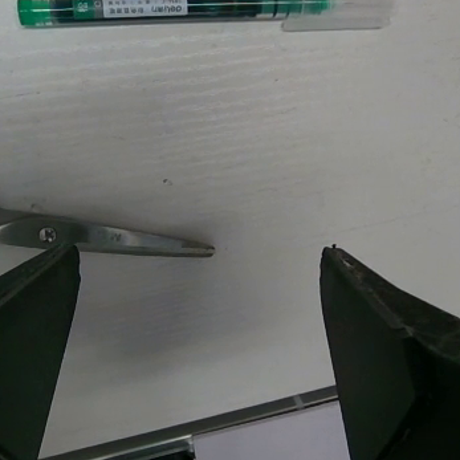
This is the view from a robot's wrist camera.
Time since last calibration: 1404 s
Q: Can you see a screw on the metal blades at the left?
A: Yes, there is a screw where the blades join.
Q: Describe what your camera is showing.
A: Your two dark gripper fingers reach in from the lower corners over a pale surface, with metal scissor blades at the left, a pen along the top and a metallic strip near the bottom.
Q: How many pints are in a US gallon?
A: 8 pints
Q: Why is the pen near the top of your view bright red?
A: It isn't red; the pen near the top is green.
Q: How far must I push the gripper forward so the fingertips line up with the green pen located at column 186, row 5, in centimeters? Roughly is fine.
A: 9 centimeters.
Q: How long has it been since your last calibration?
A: 1404 seconds
